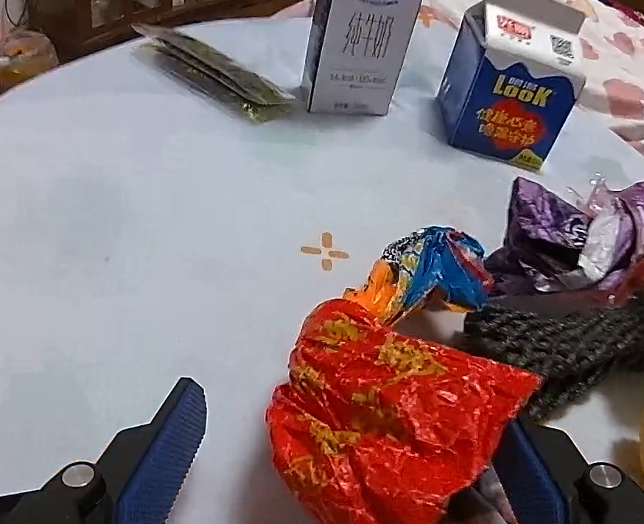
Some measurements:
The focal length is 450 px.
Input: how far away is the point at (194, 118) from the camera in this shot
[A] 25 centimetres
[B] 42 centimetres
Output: A
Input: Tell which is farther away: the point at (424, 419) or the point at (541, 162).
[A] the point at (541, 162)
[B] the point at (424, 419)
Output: A
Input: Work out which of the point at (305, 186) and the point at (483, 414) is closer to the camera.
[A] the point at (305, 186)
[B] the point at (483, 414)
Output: B
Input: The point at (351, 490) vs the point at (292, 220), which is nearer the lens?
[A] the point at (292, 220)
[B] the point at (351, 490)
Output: B
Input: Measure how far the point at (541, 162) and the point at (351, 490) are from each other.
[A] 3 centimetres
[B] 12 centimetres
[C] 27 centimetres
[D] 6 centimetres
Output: C
